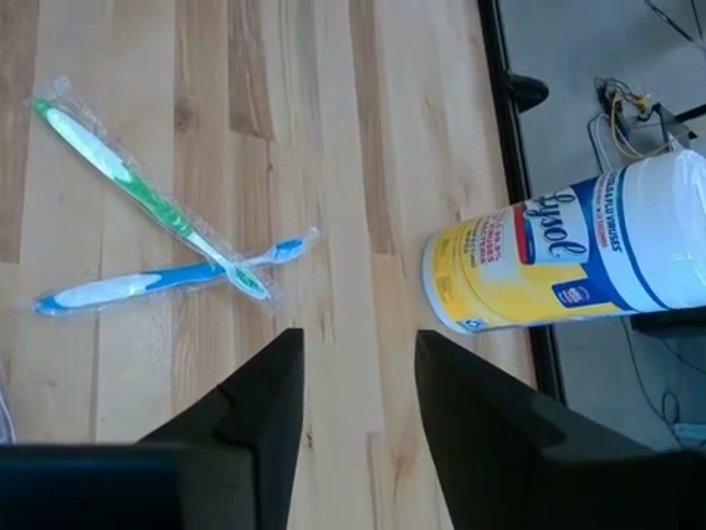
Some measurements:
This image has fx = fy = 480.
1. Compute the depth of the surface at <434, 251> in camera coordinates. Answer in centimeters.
Looks like 45.2 cm.
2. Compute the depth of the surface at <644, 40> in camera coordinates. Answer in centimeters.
Looks like 369.5 cm.
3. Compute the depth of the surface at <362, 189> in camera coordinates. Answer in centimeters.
Looks like 43.3 cm.
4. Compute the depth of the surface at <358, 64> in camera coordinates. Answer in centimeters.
Looks like 46.7 cm.
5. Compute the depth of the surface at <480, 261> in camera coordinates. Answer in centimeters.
Looks like 40.4 cm.
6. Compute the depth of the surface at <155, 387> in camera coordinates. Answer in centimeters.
Looks like 28.5 cm.
